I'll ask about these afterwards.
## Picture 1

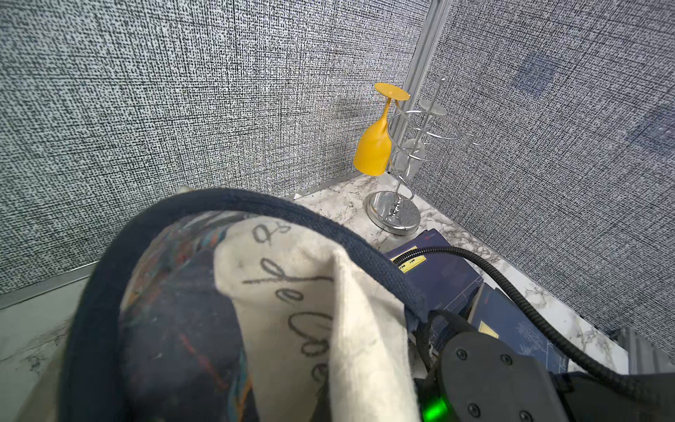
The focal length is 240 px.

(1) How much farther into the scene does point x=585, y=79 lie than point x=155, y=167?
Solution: Approximately 8.6 cm
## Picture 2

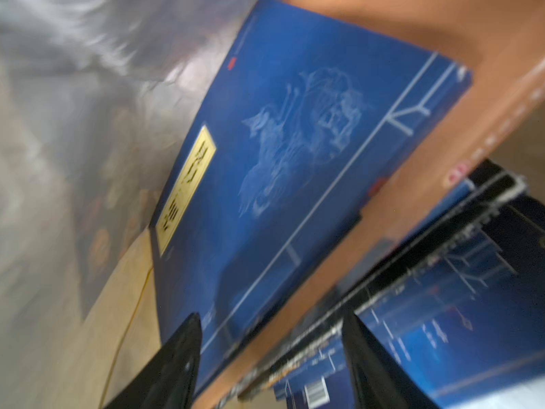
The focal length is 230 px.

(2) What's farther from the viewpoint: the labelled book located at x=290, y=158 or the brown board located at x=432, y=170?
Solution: The labelled book
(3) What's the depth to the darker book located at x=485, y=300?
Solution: Approximately 11.2 cm
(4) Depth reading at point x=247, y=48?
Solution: Approximately 13.2 cm
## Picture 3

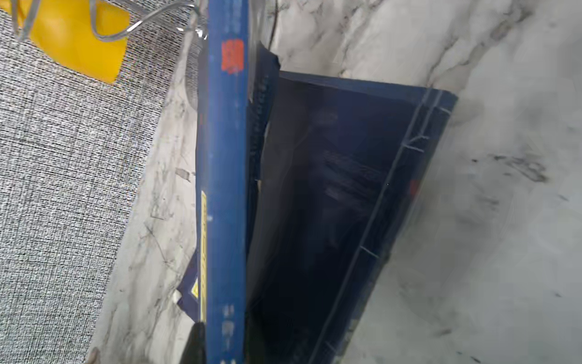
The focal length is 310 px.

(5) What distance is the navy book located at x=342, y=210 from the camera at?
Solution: Approximately 17.3 cm
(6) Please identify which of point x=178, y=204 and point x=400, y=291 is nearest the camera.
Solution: Point x=400, y=291
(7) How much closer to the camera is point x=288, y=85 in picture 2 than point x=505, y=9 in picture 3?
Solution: 5.7 cm
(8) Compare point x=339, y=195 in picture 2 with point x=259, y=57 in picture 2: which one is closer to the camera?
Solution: Point x=339, y=195 in picture 2
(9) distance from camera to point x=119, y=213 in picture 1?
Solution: Approximately 37.7 cm
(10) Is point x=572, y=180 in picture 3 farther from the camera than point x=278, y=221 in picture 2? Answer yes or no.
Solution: Yes
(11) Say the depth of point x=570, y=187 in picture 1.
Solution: Approximately 52.7 cm
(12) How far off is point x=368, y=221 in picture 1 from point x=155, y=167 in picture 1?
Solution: Approximately 43.9 cm
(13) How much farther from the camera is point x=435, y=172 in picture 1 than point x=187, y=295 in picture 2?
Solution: 60.6 cm
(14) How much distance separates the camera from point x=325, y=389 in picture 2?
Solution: Approximately 17.1 cm
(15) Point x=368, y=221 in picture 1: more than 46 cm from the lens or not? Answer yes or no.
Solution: Yes
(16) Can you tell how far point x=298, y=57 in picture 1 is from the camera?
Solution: Approximately 44.3 cm
